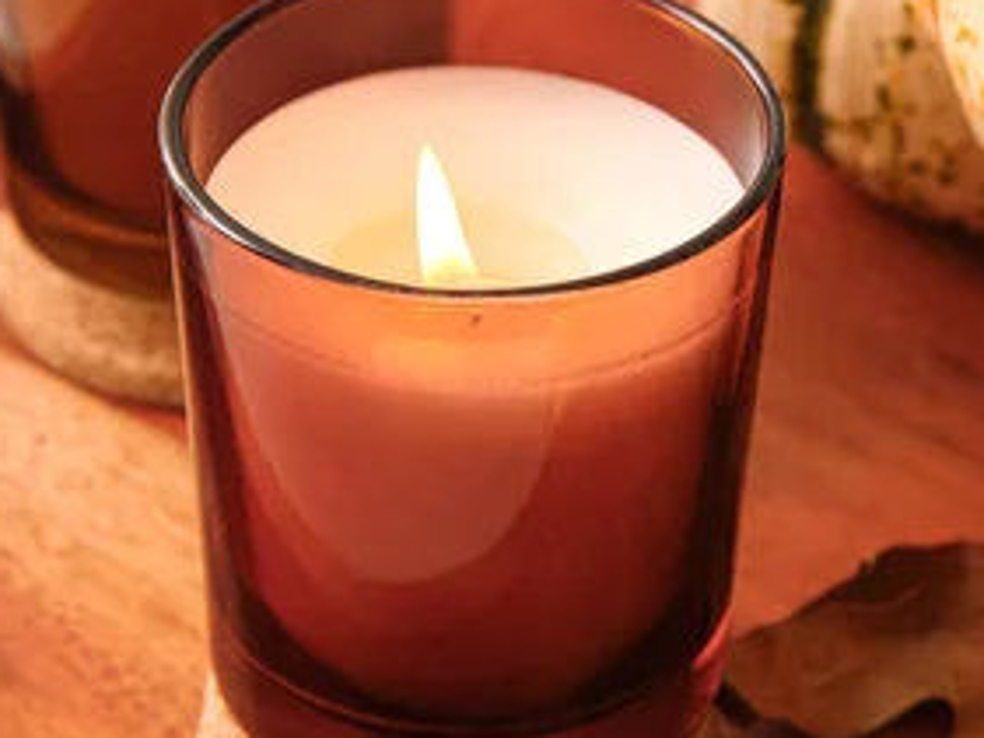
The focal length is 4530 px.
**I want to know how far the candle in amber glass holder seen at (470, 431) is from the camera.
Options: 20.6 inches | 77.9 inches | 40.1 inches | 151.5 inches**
20.6 inches

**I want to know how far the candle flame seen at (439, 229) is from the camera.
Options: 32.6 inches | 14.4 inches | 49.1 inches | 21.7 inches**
21.7 inches

